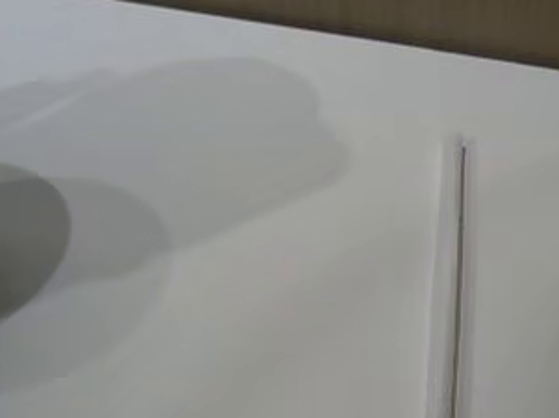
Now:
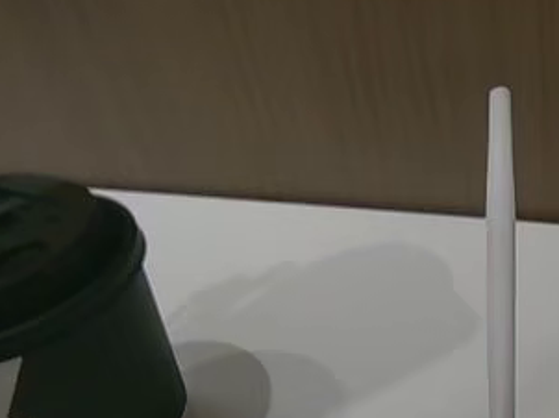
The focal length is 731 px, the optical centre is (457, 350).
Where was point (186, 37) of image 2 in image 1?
out of view
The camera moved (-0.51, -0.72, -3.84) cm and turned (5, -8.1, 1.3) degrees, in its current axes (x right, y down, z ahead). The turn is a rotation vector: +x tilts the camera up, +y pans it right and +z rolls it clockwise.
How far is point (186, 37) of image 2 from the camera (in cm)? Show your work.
Match in image 1: out of view, so can't triangulate
Depth by eye ≈ 38.2 cm
